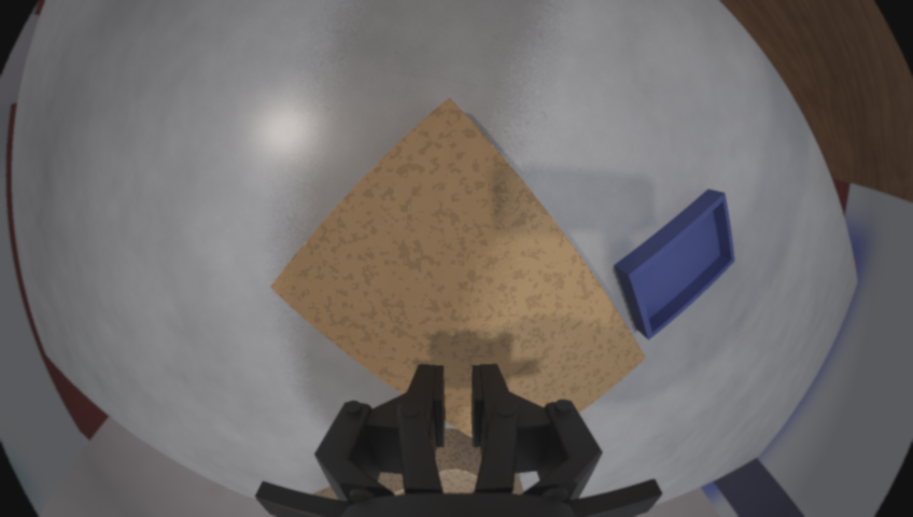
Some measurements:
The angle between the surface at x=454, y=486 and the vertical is 90 deg.
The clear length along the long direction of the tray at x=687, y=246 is 7.7 centimetres.
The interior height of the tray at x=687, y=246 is 1.0 centimetres.
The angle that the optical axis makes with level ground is 71 deg.
